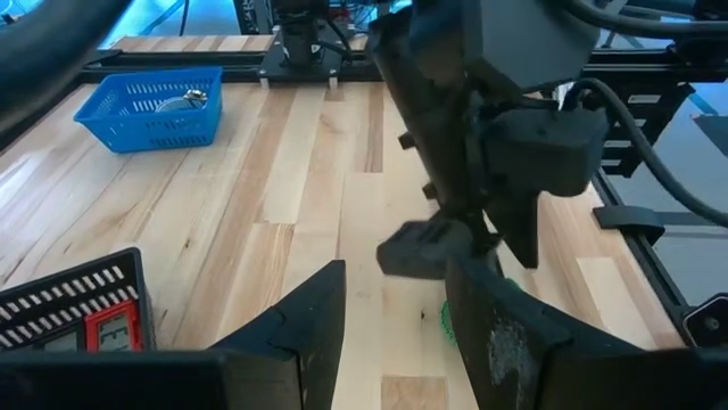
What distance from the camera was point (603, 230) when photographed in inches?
14.10

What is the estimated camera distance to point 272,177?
0.42 m

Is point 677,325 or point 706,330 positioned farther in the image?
point 677,325

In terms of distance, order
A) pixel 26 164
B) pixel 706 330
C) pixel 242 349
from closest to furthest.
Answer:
pixel 242 349 → pixel 706 330 → pixel 26 164

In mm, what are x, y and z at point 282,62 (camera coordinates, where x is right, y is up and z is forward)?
(-130, 228, 572)

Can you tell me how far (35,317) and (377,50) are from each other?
317 mm

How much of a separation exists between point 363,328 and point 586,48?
0.771 ft

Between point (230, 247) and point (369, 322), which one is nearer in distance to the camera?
point (369, 322)

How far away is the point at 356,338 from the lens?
0.945 ft

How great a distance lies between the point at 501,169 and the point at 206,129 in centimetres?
36.7

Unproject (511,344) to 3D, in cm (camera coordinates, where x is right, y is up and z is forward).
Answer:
(2.7, -2.5, 6.9)

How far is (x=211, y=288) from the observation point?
0.32 metres

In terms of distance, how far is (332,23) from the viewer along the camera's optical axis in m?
0.56

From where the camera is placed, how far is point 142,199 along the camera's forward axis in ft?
1.32

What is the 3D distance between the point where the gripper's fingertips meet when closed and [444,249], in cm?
9.6

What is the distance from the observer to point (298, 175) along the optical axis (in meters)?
0.42

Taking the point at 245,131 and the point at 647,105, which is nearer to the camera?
the point at 245,131

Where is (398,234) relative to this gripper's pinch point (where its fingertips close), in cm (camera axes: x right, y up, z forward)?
(1.0, 0.3, 12.2)

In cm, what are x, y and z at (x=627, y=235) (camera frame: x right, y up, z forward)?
(25.3, -2.6, 35.3)

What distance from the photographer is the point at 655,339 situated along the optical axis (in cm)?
28.1

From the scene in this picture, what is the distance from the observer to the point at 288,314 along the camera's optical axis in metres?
0.07

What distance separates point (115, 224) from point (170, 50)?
17.33 inches

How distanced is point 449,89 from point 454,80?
1.9cm

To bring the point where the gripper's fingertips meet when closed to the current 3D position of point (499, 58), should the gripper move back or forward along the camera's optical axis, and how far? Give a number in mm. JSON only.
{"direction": "forward", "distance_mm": 37}

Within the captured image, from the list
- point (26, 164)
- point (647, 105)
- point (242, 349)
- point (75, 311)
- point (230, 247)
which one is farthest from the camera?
point (647, 105)

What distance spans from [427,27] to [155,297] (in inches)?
11.93

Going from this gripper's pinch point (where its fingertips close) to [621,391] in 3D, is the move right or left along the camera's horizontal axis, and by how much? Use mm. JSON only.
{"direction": "right", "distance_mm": 20}
